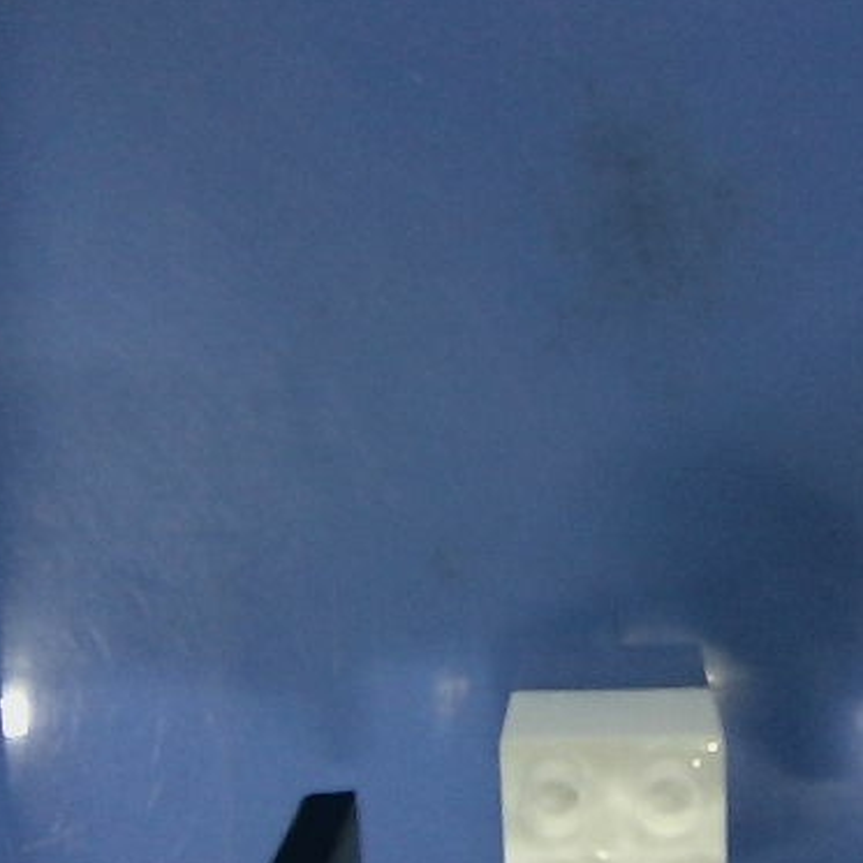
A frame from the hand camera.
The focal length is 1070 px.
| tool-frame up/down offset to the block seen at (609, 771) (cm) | 0.8 up |
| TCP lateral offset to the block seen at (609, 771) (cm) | 0.5 left |
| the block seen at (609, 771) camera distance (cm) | 15.8 |
